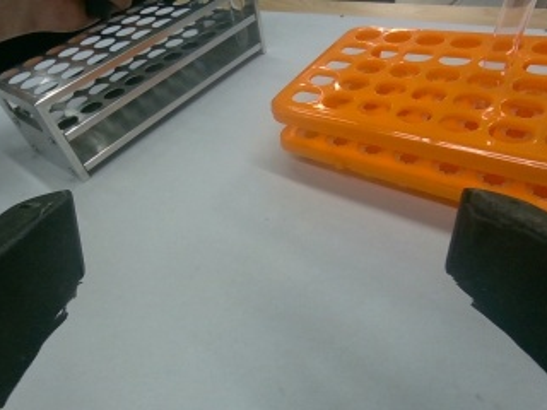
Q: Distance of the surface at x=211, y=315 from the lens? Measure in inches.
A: 8in.
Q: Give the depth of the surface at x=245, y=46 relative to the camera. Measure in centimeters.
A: 39cm.
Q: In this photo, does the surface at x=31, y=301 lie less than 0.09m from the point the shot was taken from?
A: Yes.
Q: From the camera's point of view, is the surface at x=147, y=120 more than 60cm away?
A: No.
